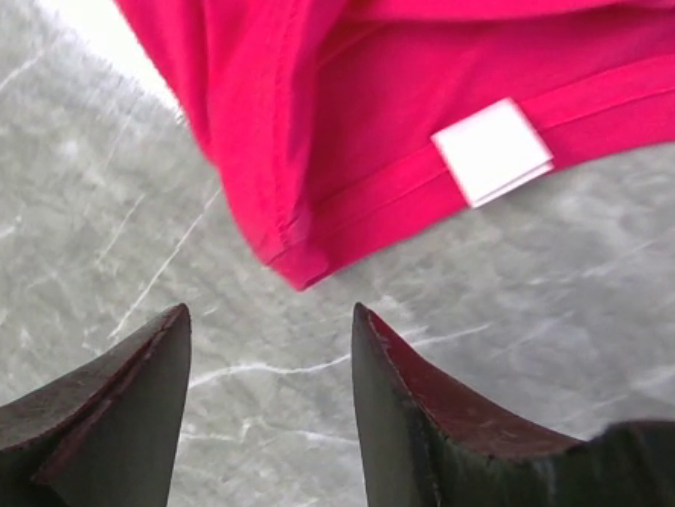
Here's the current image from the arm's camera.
What depth does the camera see point column 265, row 405 at?
1: 18.1in 2: 9.6in 3: 34.1in 4: 64.0in
-> 2
what's the gap in depth from point column 262, row 145 to point column 323, row 286
1: 2.2in 2: 9.8in 3: 4.7in 4: 1.0in
-> 1
Find the depth of point column 122, row 163.
1: 8.8in 2: 2.0in 3: 18.5in 4: 4.2in
-> 1
Let me know the depth of point column 602, row 404.
1: 4.1in 2: 6.1in 3: 8.9in
-> 3
What's the distance to point column 31, row 242 from the camera position?
1: 9.4in 2: 13.9in
-> 1
